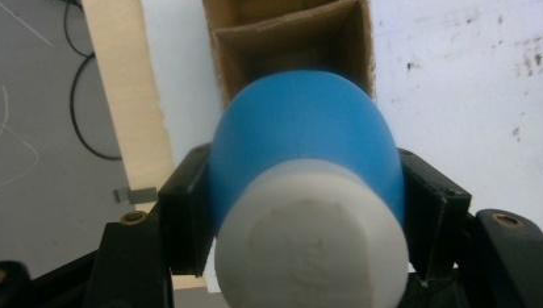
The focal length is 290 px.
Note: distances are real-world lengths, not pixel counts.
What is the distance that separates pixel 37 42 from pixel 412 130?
51.89 inches

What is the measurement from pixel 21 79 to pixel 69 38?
25.6 centimetres

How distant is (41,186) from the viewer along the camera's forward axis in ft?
3.776

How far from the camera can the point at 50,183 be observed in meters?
1.144

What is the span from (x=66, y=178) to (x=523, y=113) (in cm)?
138.1

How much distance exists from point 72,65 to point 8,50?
25.8 cm

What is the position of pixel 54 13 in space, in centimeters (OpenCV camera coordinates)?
(-78.8, -50.9, 102.9)

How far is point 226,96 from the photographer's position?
0.622 ft

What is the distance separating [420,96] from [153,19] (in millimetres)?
338

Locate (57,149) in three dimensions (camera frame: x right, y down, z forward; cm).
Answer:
(-84.5, -1.8, 111.5)

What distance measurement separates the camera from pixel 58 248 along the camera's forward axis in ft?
3.924

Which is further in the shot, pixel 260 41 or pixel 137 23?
pixel 137 23

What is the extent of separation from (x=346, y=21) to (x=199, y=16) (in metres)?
0.212

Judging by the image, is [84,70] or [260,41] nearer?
[260,41]

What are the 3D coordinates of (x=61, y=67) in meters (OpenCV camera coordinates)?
(-0.788, -0.323, 1.060)

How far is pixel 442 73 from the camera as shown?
1.062ft

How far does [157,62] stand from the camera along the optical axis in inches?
14.30

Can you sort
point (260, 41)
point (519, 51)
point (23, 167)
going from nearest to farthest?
point (260, 41)
point (519, 51)
point (23, 167)

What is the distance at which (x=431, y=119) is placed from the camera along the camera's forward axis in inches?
13.12

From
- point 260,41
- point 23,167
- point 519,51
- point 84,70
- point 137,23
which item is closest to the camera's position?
point 260,41

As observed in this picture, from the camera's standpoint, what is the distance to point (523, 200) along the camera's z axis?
1.111ft

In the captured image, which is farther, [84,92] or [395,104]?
[84,92]

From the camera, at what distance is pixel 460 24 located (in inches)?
12.33
